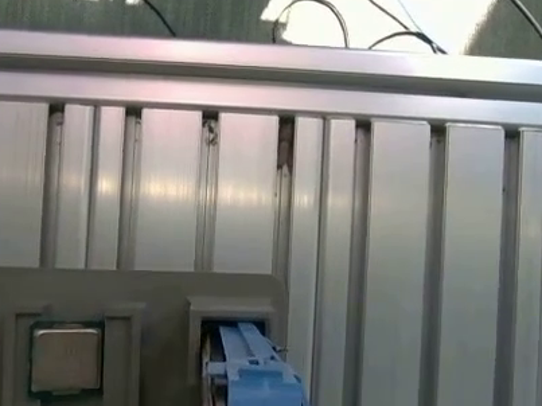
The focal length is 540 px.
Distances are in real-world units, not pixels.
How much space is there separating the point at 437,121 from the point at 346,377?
14.3 centimetres

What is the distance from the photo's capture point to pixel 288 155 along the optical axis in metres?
0.289

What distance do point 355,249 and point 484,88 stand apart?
11.0 cm

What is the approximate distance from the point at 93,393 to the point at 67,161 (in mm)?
118

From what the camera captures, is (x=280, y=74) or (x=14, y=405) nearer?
(x=14, y=405)

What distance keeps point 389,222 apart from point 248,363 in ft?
0.519

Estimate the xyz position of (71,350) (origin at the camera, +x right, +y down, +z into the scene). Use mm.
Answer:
(-95, 70, 242)

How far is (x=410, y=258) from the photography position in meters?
0.287

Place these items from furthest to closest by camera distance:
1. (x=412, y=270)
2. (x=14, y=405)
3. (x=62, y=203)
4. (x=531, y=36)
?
(x=531, y=36) → (x=412, y=270) → (x=62, y=203) → (x=14, y=405)

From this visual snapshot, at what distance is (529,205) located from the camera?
29.9 cm

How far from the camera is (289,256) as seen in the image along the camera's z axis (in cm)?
28.0

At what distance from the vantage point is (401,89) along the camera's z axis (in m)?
0.297

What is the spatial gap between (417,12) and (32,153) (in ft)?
3.649

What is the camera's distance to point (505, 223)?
29.7 centimetres

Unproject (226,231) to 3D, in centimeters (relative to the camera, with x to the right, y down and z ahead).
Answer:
(-2.3, 1.5, 27.5)

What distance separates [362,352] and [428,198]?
0.290 feet

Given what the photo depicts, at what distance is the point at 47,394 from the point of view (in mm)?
240

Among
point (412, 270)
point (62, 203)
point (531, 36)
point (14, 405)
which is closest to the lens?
point (14, 405)

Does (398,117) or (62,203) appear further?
(398,117)

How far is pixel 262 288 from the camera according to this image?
264mm

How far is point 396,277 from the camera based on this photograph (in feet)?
0.935

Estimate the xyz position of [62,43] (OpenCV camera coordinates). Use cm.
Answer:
(-10.8, -8.3, 27.3)

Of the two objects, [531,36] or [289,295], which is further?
[531,36]
